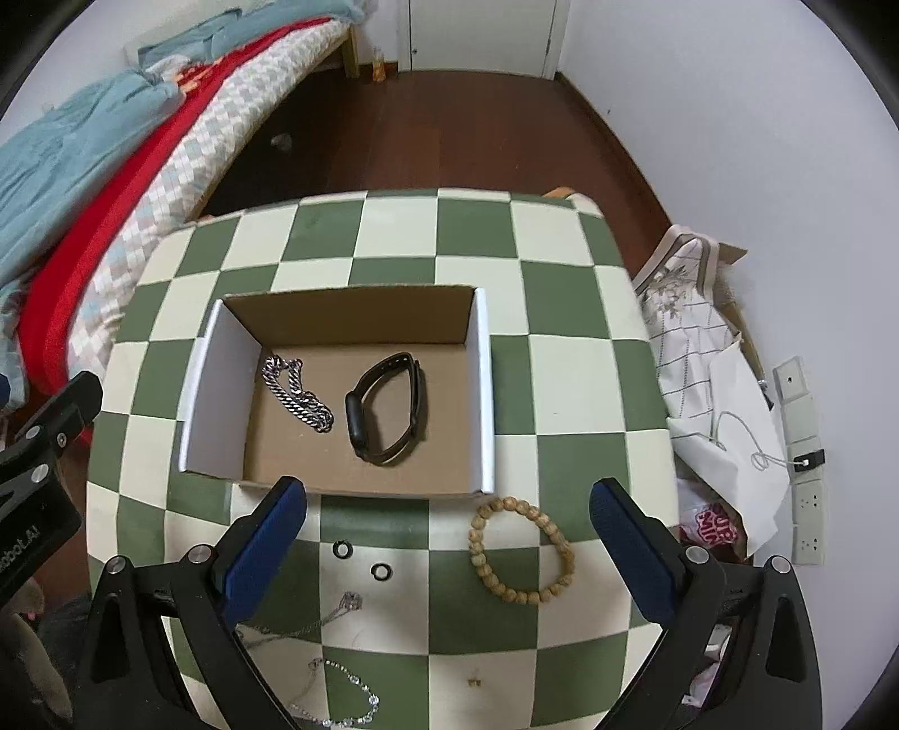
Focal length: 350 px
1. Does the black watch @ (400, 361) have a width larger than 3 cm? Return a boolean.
true
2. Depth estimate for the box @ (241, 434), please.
22.5 cm
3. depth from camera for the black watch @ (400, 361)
24.7 cm
